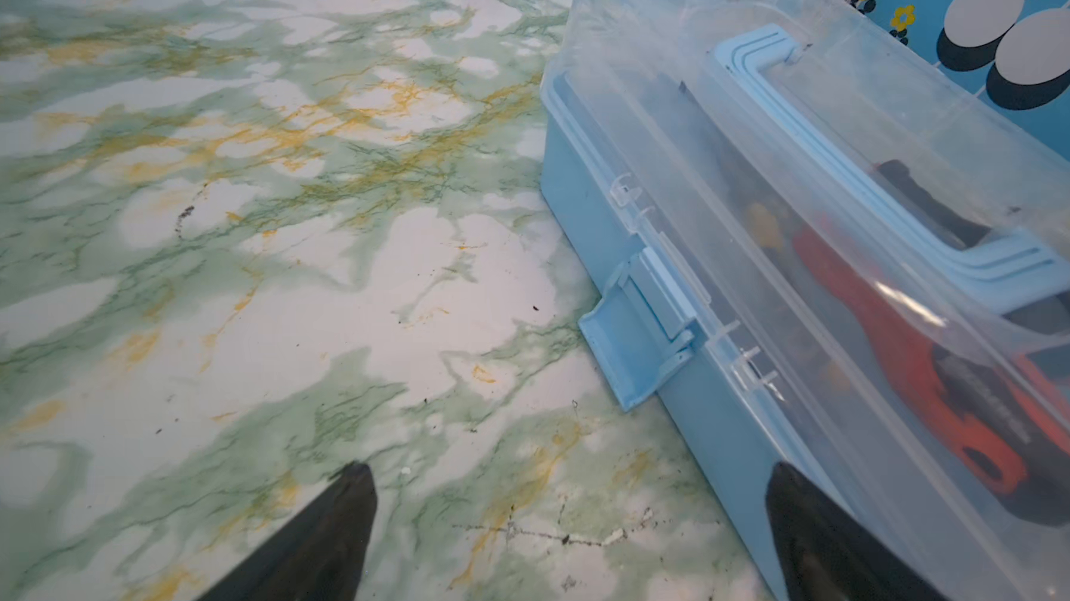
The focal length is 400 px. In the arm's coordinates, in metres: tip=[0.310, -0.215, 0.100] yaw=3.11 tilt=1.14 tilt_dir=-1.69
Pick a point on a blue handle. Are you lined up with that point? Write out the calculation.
Blue handle: at (1011, 271)
Spot straight below the gripper: (524, 531)
Offset right in the picture ≈ 0.120 m
Offset up in the picture ≈ 0.045 m
Picture right, in the arm's axes = (cos(yaw), sin(yaw)) = (cos(3.11), sin(3.11)) = (-1.000, 0.032)
Picture up, in the arm's axes = (-sin(yaw), cos(yaw)) = (-0.032, -1.000)
Move = offset right × picture right + offset up × picture up = 0.120 × (-1.000, 0.032) + 0.045 × (-0.032, -1.000) = (-0.121, -0.041) m
Target = tip + move = (0.310, -0.215) + (-0.121, -0.041) = (0.189, -0.256) m
Distance to move = √((-0.121)² + (-0.041)²) = 0.128 m
Lined up (within 0.02 m)? 0.128 ≥ 0.02, so no
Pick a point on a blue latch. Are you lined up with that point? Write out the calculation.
Blue latch: at (637, 333)
Spot straight below the gripper: (524, 531)
Offset right in the picture ≈ 0.046 m
Offset up in the picture ≈ 0.071 m
Picture right, in the arm's axes = (cos(yaw), sin(yaw)) = (cos(3.11), sin(3.11)) = (-1.000, 0.032)
Picture up, in the arm's axes = (-sin(yaw), cos(yaw)) = (-0.032, -1.000)
Move = offset right × picture right + offset up × picture up = 0.046 × (-1.000, 0.032) + 0.071 × (-0.032, -1.000) = (-0.048, -0.070) m
Target = tip + move = (0.310, -0.215) + (-0.048, -0.070) = (0.262, -0.285) m
Distance to move = √((-0.048)² + (-0.070)²) = 0.085 m
Lined up (within 0.02 m)? 0.085 ≥ 0.02, so no
